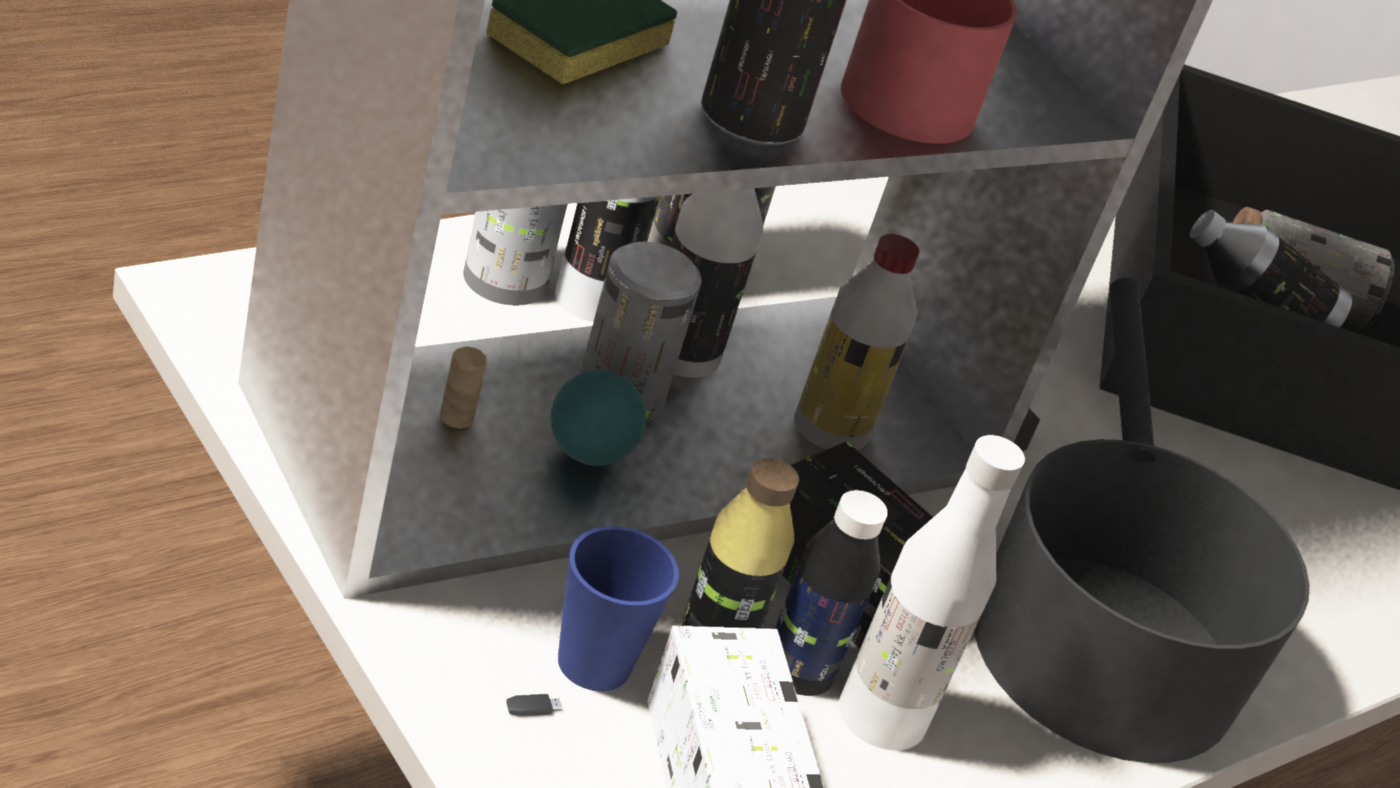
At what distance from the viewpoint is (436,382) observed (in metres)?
1.435

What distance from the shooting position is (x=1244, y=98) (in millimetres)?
1902

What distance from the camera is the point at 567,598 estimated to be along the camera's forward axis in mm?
1230

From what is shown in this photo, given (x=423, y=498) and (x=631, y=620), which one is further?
(x=423, y=498)

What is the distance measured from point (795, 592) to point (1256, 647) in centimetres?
29.7

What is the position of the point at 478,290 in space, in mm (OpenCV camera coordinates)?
(-172, -80, 1551)

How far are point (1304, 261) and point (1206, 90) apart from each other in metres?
0.253

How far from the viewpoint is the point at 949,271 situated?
60.22 inches

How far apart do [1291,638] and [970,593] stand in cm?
38.9

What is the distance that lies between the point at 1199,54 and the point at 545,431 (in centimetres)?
252.3

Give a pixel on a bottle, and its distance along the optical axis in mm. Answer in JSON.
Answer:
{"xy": [831, 592], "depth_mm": 1246}

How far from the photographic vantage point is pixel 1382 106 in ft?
7.348

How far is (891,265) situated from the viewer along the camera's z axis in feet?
4.598

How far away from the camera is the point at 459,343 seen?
147.7 centimetres

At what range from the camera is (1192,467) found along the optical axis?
4.643ft

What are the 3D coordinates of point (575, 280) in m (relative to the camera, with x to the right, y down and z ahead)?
(-0.096, -0.088, 1.545)

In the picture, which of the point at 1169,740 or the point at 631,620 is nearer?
the point at 631,620

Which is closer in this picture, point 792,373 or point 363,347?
point 363,347

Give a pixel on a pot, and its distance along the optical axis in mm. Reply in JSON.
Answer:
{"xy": [1148, 570], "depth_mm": 1470}
